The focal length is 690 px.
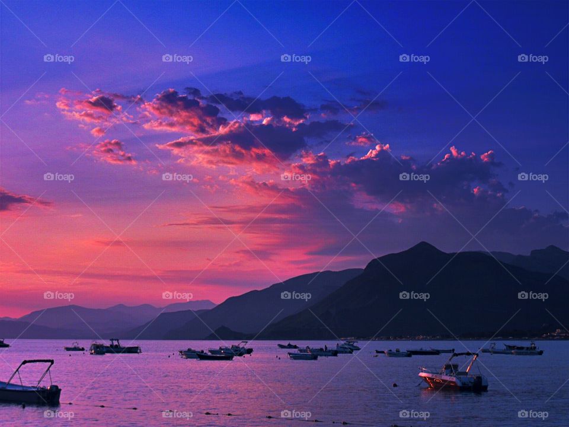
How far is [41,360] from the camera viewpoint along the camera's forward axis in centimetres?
7531

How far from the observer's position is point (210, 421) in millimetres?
62969

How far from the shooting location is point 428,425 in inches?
2414

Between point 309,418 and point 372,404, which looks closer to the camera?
point 309,418

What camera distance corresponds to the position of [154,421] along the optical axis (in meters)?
62.7

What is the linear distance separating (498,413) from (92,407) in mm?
42599

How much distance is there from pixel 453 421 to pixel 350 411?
1089cm

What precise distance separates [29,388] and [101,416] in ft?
37.7

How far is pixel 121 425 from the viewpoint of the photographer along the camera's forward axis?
60.5 m

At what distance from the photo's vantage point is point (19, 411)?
69.5 metres

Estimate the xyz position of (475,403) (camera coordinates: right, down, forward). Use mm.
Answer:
(21837, 21702, 78312)

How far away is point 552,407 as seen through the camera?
74.6m

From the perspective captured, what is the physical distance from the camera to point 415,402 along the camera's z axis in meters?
78.6

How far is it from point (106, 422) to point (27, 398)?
1498 centimetres

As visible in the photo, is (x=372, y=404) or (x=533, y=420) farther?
(x=372, y=404)

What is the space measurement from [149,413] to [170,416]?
3.49 meters

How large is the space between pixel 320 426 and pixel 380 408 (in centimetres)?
1541

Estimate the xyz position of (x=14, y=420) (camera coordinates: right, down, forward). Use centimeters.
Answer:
(-2496, 1915, 6338)

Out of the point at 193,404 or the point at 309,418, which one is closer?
the point at 309,418

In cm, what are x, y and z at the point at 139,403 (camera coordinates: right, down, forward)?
(-1656, 2170, 7831)

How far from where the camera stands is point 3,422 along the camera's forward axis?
62188 millimetres
